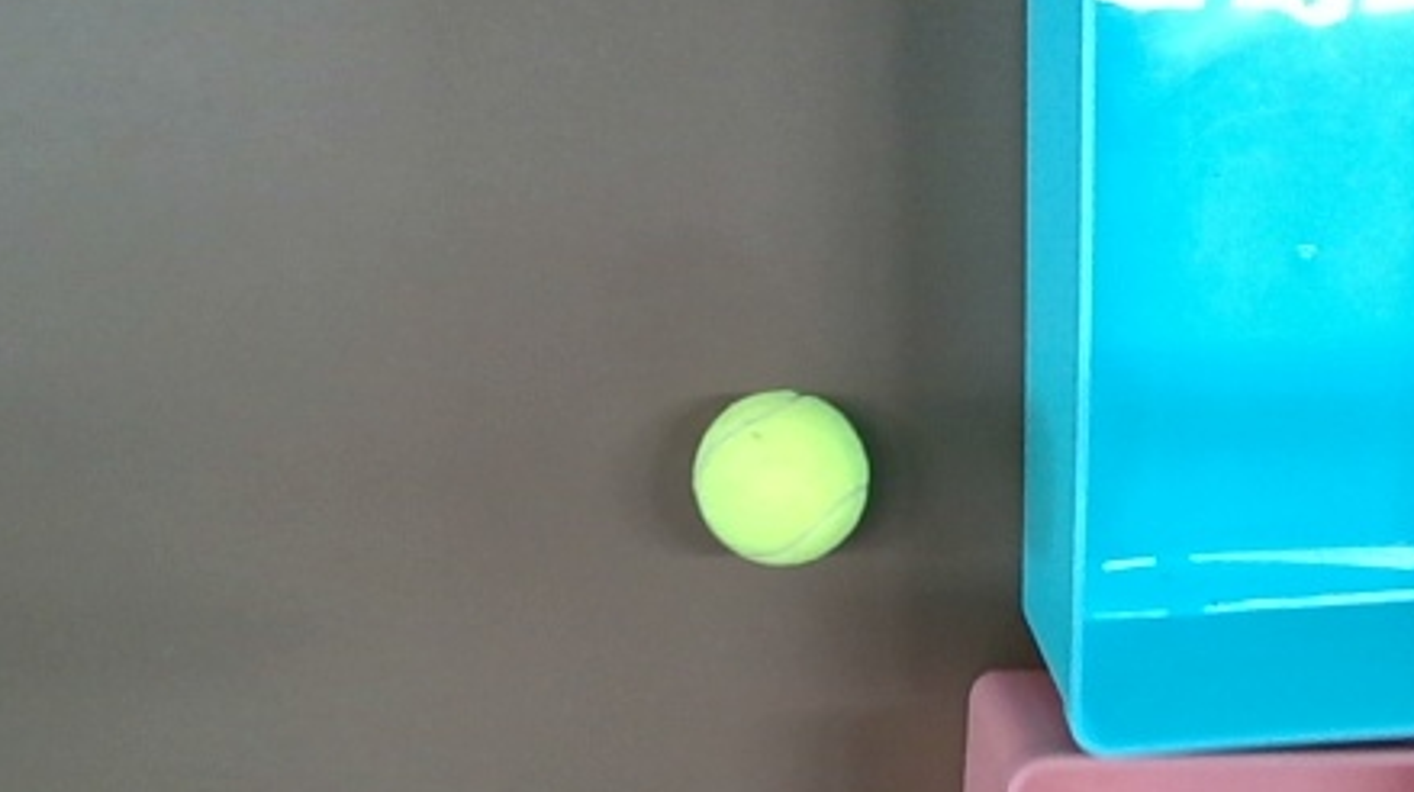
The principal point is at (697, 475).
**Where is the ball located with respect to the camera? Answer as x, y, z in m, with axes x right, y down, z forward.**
[0.030, 0.001, 0.445]

